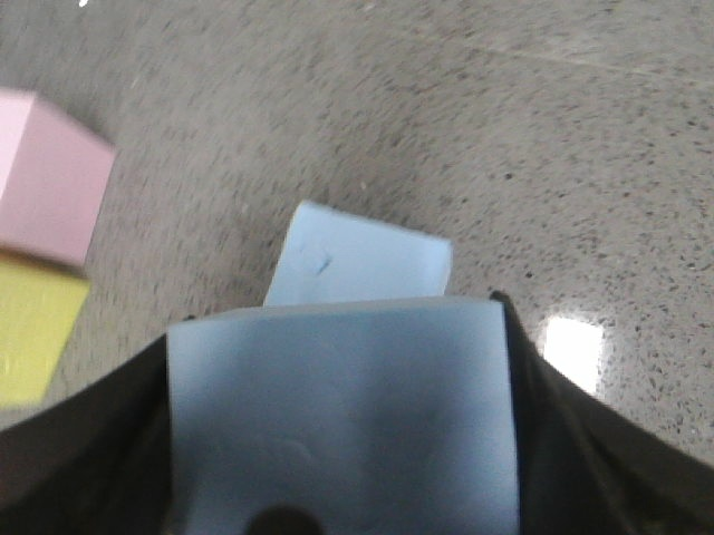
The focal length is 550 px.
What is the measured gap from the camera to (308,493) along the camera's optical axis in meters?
0.086

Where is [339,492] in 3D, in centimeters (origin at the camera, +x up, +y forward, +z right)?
(-3.9, 8.6, -0.3)

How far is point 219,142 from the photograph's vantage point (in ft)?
0.945

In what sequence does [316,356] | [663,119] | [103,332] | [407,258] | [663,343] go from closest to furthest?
[316,356]
[407,258]
[663,343]
[663,119]
[103,332]

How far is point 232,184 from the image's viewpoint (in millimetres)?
281

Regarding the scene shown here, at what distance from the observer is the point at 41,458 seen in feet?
0.218

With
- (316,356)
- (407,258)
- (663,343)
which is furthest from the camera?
(663,343)

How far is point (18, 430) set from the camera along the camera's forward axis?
7.2 cm

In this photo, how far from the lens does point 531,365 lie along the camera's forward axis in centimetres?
9.7

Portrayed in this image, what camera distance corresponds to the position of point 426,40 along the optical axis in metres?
0.281

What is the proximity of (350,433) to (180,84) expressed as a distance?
0.261 m

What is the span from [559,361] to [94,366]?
0.725 ft

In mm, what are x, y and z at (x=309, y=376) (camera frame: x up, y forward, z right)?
(-21, 87, -8)

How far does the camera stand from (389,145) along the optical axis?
0.272m

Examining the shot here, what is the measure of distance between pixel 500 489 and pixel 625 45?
0.245 m

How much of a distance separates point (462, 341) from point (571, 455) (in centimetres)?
2.2

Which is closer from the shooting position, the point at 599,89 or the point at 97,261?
the point at 599,89

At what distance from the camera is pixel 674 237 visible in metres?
0.241

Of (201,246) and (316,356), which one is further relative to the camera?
(201,246)

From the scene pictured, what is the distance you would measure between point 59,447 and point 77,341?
0.234 m

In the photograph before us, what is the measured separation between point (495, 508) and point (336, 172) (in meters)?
0.205

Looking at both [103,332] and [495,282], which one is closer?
[495,282]

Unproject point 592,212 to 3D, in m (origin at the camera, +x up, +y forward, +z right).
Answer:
(0.014, 0.249, 0.106)
